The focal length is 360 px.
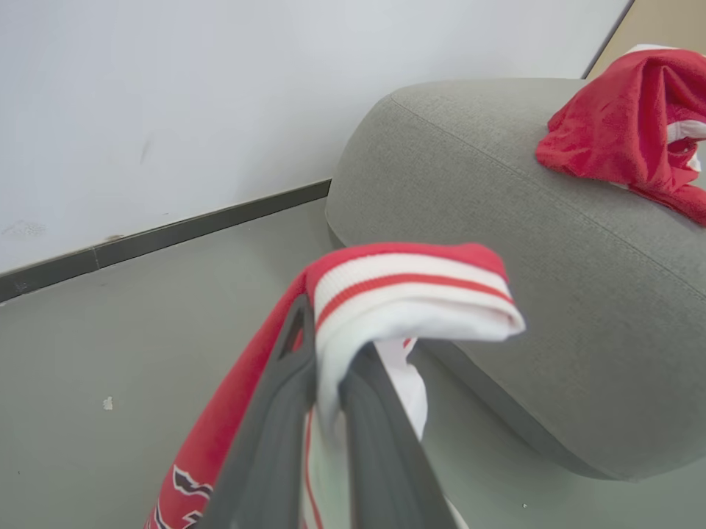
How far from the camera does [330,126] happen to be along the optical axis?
2.299ft

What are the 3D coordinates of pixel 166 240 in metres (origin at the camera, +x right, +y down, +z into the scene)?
(-0.317, -0.040, 0.593)

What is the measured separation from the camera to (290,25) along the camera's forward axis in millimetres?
500

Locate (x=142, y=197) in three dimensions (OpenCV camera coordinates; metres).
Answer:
(-0.315, -0.101, 0.515)

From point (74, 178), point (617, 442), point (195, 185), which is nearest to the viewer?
point (617, 442)

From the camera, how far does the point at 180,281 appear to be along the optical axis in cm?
55.6

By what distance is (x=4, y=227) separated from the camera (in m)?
0.404

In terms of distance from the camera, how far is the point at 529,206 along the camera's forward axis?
36.8 centimetres

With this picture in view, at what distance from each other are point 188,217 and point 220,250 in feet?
0.255

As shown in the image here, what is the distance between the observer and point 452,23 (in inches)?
29.14

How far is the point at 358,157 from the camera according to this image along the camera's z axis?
493 millimetres

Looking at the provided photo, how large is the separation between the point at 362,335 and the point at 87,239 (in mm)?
574

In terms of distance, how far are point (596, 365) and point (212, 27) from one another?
0.573m

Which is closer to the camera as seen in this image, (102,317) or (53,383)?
(53,383)

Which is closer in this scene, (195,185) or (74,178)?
(74,178)

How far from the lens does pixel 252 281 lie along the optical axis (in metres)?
0.592

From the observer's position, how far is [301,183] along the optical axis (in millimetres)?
752

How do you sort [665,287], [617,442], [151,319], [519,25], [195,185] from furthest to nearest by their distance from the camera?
[519,25], [195,185], [151,319], [617,442], [665,287]

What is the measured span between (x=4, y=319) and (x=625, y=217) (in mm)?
728

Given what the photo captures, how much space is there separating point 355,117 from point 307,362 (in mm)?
736

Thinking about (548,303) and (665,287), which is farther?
(548,303)

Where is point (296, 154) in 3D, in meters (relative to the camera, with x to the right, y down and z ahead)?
(-0.111, -0.213, 0.688)

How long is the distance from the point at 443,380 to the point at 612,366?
23.9 centimetres
